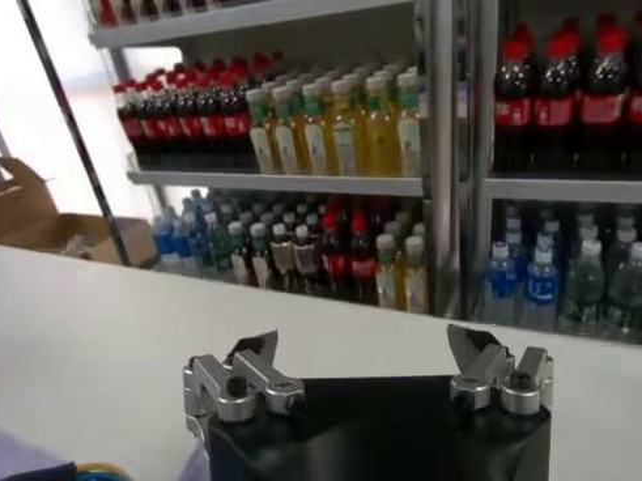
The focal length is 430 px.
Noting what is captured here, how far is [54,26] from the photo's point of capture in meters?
2.032

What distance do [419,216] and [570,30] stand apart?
1.635 ft

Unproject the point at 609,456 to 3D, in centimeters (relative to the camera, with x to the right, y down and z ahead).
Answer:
(16.7, 12.5, 23.4)

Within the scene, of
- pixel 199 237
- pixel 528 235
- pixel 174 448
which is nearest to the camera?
pixel 174 448

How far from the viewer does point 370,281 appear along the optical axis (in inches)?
40.68

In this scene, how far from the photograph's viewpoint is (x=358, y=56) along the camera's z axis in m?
1.141

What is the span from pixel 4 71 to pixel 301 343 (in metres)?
2.703

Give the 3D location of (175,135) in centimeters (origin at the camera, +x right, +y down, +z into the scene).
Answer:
(-36.8, -26.8, 113.8)

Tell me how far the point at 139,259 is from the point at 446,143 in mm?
1873

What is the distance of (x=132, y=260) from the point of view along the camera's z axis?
2.182 metres

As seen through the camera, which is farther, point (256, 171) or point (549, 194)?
point (256, 171)

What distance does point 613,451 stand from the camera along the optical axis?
0.237 meters

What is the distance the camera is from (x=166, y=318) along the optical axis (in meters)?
0.444

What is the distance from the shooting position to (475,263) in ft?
3.148

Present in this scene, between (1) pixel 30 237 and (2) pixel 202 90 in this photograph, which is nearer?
(2) pixel 202 90

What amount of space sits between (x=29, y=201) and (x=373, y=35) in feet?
7.355

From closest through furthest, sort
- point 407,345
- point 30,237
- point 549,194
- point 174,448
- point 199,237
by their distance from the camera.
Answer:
point 174,448
point 407,345
point 549,194
point 199,237
point 30,237

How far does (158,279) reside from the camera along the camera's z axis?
0.517 metres

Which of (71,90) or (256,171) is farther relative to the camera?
(71,90)

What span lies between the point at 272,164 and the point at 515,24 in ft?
2.046

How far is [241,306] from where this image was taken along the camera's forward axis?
0.437 meters

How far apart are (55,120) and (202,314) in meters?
2.377

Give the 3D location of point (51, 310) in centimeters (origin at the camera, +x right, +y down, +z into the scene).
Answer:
(-29.7, 7.8, 50.0)
